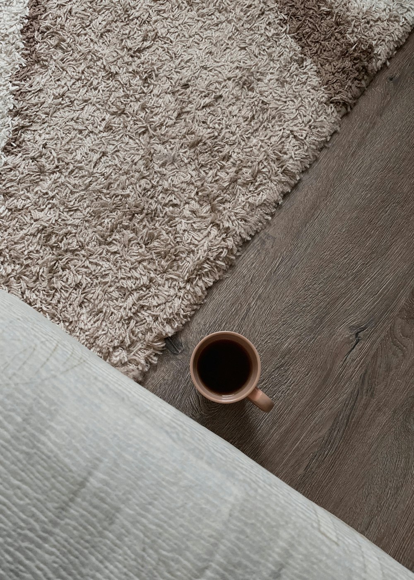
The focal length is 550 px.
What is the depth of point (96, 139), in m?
0.762
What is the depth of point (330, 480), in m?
0.718
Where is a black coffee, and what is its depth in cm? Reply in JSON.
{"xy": [224, 366], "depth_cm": 69.0}
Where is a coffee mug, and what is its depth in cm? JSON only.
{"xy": [228, 370], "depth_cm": 69.0}
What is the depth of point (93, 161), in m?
0.757
